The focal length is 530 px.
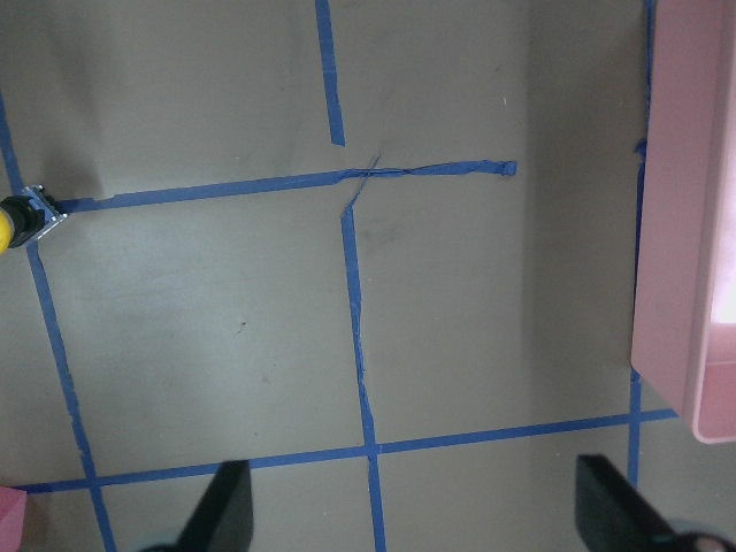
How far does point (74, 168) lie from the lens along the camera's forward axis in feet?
1.304

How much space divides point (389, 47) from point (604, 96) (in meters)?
0.168

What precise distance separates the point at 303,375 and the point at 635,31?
0.371 meters

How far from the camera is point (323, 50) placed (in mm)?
387

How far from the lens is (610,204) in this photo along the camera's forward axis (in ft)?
1.401

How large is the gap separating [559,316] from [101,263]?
1.221 ft

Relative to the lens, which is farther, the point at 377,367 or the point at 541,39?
the point at 377,367

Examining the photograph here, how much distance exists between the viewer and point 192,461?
46.2 centimetres

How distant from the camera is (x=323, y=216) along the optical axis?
16.39 inches

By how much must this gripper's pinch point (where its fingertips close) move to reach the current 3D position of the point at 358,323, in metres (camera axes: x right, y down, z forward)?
(-0.021, -0.020, 0.279)

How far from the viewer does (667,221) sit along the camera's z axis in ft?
1.281

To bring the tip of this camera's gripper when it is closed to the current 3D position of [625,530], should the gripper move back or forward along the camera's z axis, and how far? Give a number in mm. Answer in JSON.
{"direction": "back", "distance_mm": 44}

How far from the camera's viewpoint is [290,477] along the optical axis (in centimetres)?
47.1

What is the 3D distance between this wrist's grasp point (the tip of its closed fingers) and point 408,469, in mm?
336

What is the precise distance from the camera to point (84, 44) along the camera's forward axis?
37.7cm

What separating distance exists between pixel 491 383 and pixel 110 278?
1.062 feet

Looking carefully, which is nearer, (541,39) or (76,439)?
(541,39)

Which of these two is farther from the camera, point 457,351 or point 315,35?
point 457,351

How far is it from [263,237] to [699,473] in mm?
451

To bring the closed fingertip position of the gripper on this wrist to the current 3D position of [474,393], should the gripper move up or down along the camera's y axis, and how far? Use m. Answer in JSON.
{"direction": "down", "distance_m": 0.043}

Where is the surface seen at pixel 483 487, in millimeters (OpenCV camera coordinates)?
(104, 190, 484)

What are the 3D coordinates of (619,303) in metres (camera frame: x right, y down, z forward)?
(0.210, 0.021, 0.448)

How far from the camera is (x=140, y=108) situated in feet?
1.278

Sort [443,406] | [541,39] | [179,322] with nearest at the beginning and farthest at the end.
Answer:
[541,39] < [179,322] < [443,406]

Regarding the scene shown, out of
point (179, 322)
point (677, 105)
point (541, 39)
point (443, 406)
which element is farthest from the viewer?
point (443, 406)

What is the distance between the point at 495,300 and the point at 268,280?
0.186 m

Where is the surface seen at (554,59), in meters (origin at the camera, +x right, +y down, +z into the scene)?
(0.138, -0.163, 0.397)
